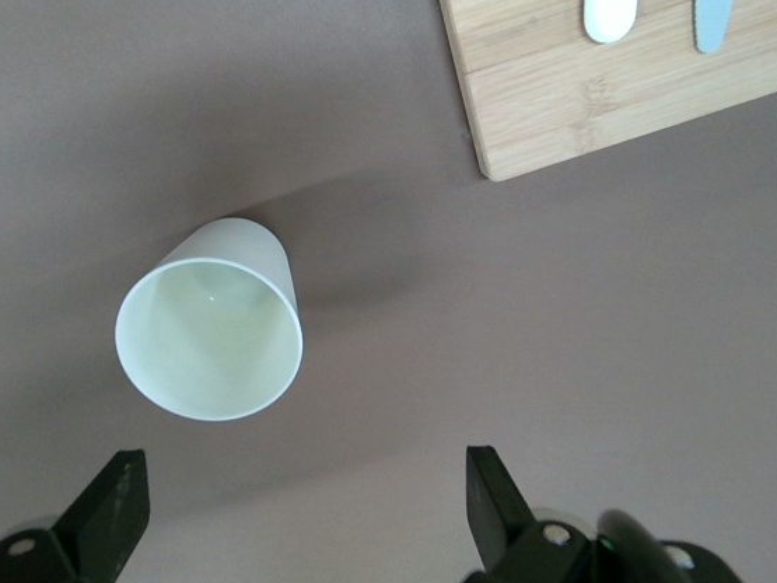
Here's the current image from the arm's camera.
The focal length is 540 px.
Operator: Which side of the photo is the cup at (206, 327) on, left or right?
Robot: left
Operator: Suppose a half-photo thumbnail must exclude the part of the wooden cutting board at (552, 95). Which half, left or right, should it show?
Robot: left
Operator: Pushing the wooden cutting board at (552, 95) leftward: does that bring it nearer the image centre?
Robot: yes
